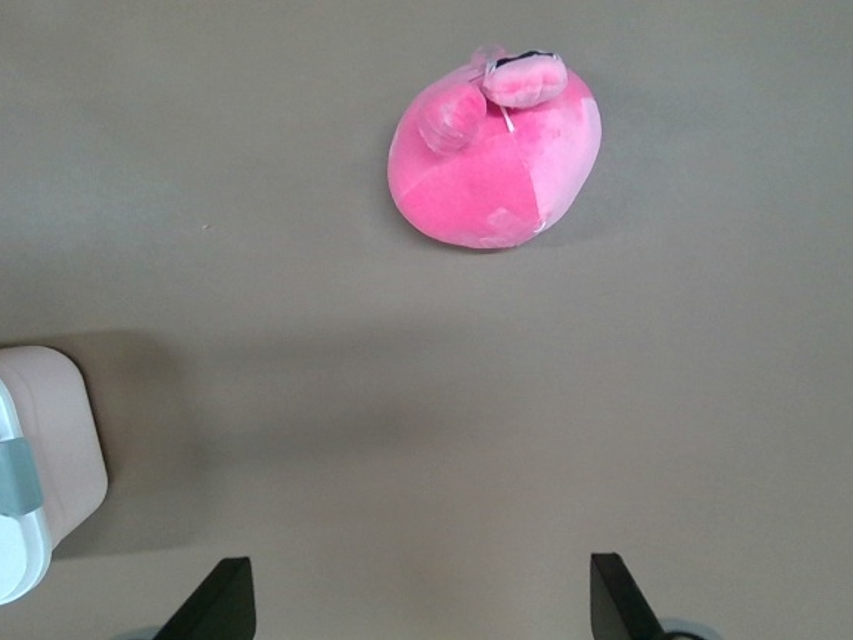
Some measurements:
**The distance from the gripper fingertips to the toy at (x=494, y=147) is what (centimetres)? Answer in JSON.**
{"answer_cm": 34.1}

